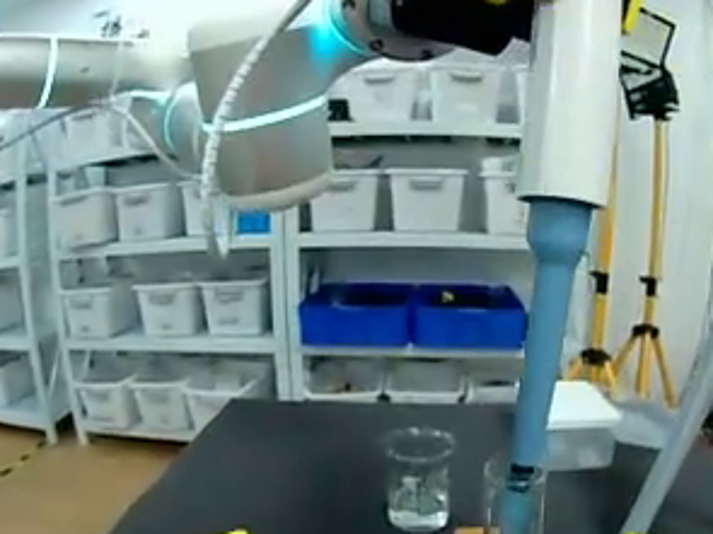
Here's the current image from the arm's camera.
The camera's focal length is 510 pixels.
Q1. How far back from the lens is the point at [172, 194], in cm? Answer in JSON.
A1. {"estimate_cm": 209.9}

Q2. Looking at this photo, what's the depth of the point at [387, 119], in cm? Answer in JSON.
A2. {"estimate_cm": 191.8}

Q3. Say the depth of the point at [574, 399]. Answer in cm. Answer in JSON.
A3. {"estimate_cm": 56.1}

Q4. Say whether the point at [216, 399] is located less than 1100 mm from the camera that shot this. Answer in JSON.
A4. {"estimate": false}

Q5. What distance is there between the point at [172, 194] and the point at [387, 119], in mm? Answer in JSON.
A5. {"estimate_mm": 947}

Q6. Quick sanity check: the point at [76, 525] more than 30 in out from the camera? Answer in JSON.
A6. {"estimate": true}

